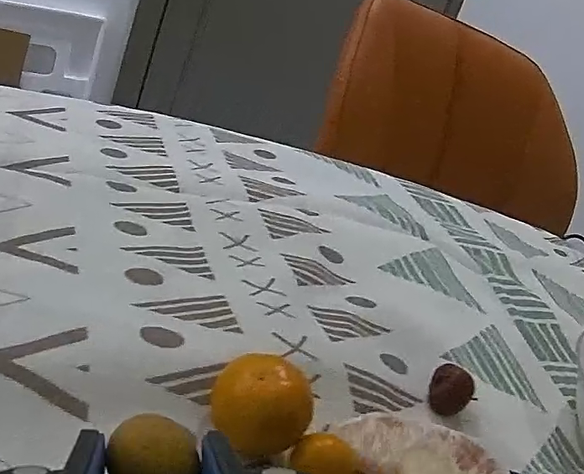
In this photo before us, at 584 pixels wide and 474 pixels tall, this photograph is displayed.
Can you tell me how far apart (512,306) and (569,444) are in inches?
5.35

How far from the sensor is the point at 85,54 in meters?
1.57

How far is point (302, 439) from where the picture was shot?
225 mm

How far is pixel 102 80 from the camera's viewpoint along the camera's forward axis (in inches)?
64.27

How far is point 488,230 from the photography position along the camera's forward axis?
57.3 cm

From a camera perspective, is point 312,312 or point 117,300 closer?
point 117,300

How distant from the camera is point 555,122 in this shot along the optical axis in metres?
0.92

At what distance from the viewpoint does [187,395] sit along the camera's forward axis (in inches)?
9.40

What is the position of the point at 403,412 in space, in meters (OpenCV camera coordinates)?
(0.055, 0.082, 0.288)

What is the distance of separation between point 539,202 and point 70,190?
0.78 m

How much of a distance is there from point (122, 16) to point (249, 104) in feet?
1.46

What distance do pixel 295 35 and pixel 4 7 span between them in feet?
2.63

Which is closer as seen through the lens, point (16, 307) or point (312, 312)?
point (16, 307)

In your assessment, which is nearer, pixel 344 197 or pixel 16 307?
pixel 16 307

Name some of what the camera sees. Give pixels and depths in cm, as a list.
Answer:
- dull yellow-green round fruit (153, 461): 12.6 cm

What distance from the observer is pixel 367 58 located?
0.74 m

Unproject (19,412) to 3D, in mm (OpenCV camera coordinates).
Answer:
(-94, 61, 196)

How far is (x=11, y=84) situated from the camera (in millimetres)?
1513
